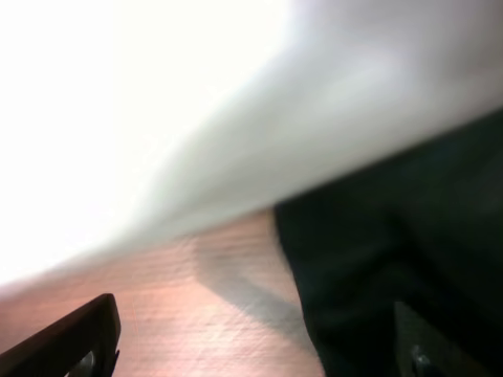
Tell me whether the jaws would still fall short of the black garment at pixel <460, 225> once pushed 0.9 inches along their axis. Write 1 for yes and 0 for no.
0
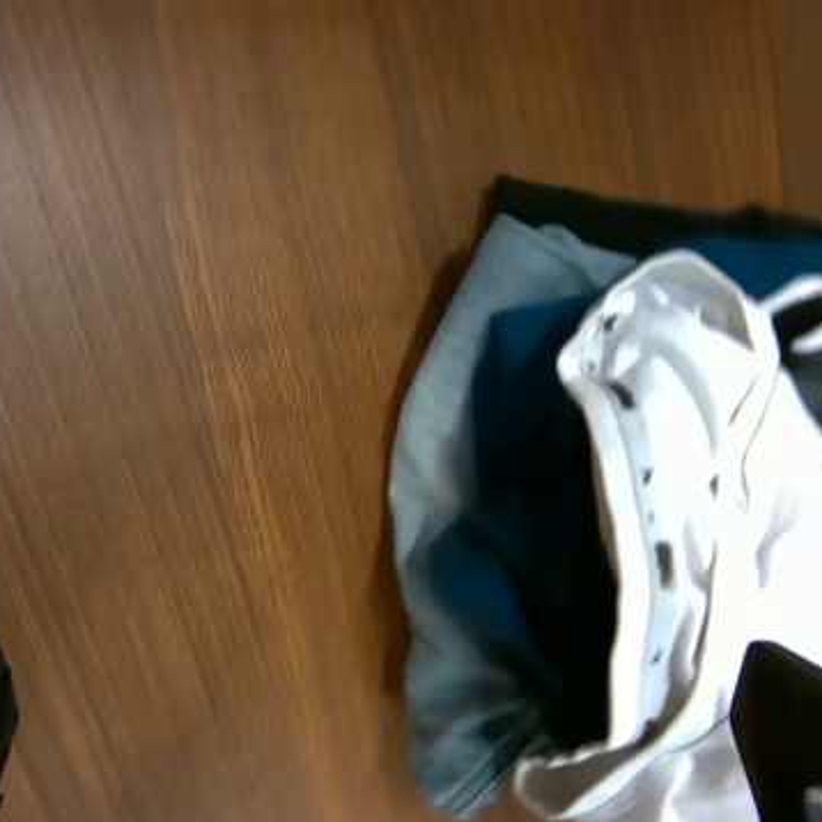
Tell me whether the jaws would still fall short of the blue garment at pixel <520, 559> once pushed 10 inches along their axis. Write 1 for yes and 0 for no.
0
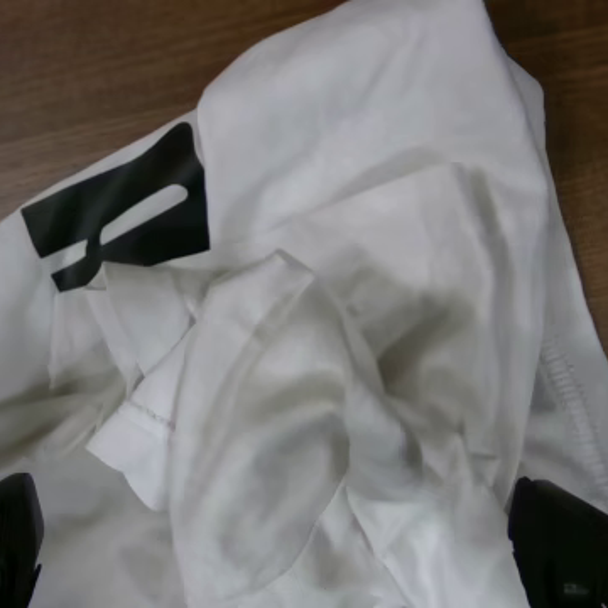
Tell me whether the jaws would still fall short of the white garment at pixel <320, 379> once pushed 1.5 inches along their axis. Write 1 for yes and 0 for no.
1
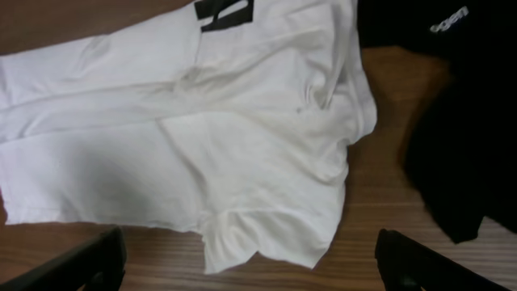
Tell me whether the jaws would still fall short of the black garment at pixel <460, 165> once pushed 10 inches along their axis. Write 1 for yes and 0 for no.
0
